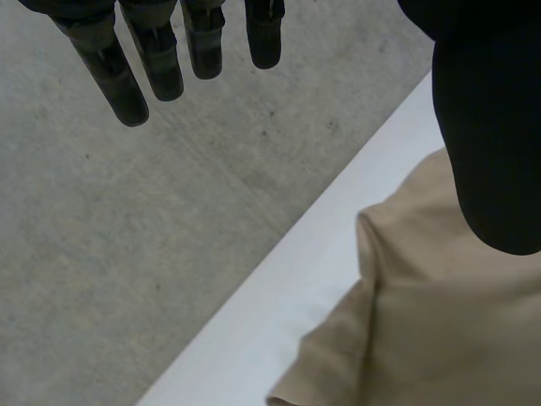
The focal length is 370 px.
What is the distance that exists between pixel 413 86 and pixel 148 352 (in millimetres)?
705

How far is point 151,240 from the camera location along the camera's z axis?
0.584m

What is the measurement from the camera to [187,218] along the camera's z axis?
60.3 cm

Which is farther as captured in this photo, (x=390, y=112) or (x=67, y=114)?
(x=390, y=112)

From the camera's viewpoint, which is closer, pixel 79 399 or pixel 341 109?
pixel 79 399

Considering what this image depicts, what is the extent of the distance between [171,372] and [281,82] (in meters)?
0.518

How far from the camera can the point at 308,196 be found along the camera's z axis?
0.674 meters

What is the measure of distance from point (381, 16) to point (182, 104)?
44.9cm

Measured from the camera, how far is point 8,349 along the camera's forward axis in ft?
1.698

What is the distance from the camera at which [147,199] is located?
1.914 feet

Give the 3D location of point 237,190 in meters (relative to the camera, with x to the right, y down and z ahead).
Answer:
(-0.056, -0.021, 0.631)

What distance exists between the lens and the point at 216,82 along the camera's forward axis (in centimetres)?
62.5

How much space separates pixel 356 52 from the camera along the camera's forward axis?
2.352ft

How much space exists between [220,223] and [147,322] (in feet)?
0.630

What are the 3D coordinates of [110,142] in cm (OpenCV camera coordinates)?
(-24.7, -9.3, 56.8)

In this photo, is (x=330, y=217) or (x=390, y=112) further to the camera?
(x=390, y=112)

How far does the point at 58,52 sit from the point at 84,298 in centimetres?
37.0

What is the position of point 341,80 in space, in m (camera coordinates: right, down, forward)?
(0.137, -0.236, 0.703)

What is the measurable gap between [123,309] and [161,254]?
0.329ft

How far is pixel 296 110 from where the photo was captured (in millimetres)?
671

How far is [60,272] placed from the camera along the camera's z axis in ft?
1.774
